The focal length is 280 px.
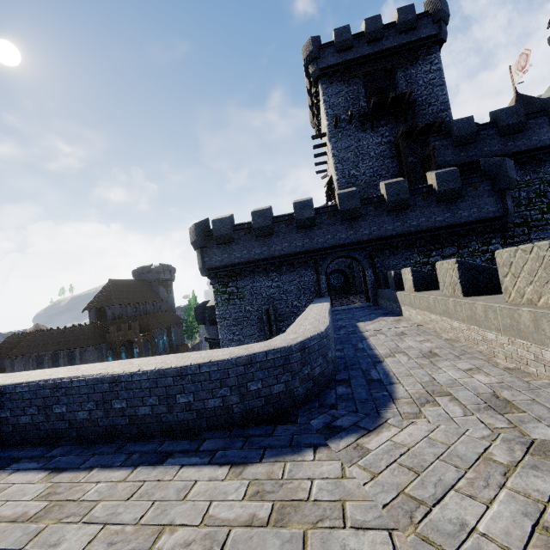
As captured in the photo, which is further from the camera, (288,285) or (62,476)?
(288,285)

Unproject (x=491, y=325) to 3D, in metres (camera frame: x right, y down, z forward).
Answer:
(4.13, 0.96, 5.24)

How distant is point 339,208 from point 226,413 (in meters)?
16.4

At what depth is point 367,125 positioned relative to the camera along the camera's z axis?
76.8 ft

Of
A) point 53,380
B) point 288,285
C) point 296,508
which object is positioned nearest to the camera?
point 296,508

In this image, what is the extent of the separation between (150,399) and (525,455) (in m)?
4.58

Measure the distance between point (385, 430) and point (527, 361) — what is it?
2.92 m

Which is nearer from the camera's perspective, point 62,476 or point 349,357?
point 62,476

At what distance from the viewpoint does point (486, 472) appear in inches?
98.5

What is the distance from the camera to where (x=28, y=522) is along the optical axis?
107 inches

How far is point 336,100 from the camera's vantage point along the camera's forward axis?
2397 cm

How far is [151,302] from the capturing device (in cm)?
6294

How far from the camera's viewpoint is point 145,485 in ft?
9.91

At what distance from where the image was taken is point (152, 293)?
2552 inches

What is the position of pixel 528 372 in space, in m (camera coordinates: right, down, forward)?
(4.09, 1.57, 4.43)

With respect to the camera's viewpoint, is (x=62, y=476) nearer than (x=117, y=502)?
No

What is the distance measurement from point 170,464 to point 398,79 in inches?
1161

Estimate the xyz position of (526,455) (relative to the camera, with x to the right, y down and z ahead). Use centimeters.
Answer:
(240, 172, 263)

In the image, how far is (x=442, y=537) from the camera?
6.40ft

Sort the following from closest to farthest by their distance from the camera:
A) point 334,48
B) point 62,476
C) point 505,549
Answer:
point 505,549 < point 62,476 < point 334,48

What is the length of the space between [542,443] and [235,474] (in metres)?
3.18

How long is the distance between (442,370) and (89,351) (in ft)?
163

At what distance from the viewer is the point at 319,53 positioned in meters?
23.8
